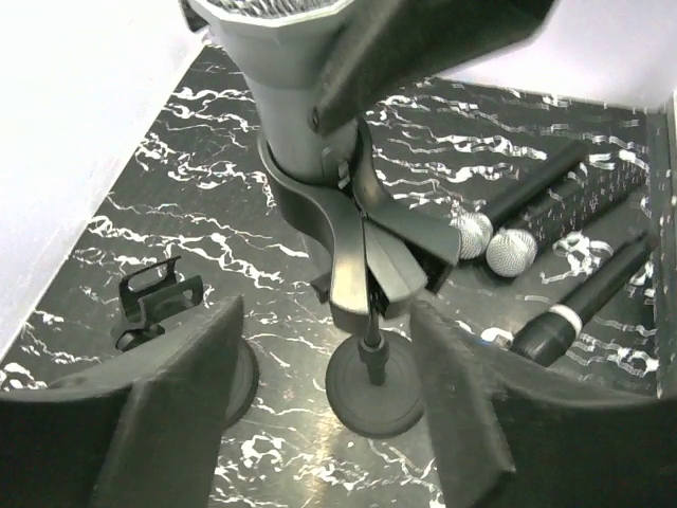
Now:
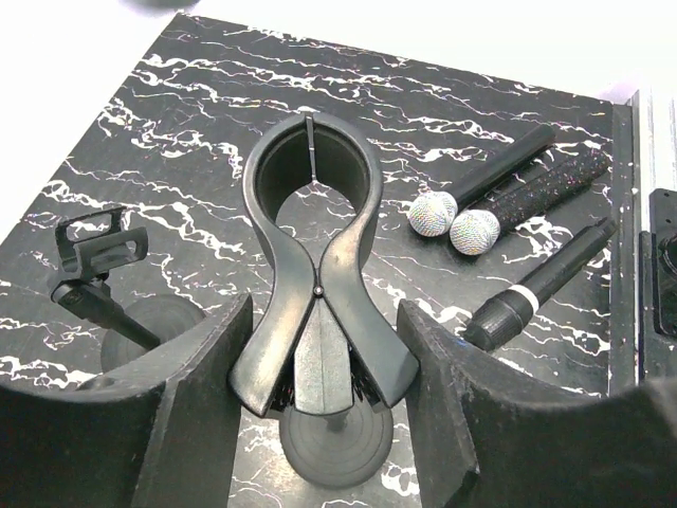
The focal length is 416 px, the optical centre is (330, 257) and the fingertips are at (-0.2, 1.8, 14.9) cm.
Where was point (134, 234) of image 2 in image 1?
[191, 284]
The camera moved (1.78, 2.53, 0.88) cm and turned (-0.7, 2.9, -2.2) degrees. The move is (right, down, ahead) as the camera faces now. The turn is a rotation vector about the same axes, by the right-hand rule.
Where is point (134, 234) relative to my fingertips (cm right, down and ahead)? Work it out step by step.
Match in image 1: (191, 284)
Lens distortion: small
Corrected for the turn = (191, 284) rotated by (0.7, -2.9, 2.2) degrees = (166, 273)
Disparity in y = 273 - 234 = 39 px
Pixels from centre = 273 - 257 = 16 px
Depth = (focal length × move down - pixels from centre × move ahead) / disparity = (416 × 2.53 - 16 × 0.88) / 39 = (1052.48 - 14.08) / 39 = 1038.4 / 39 = 26.6 cm
Right of the camera = (x - centre x) × depth / focal length = (134 - 330) × 26.6 / 416 = -12.5 cm
Down from the camera = (y - centre y) × depth / focal length = (234 - 257) × 26.6 / 416 = -1.5 cm
Offset = (right, down, depth) - fingertips = (-12.5, -1.5, 26.6) - (-0.2, 1.8, 14.9) = (-12.3, -3.3, 11.7) cm
Would the fingertips close on that exact spot? no
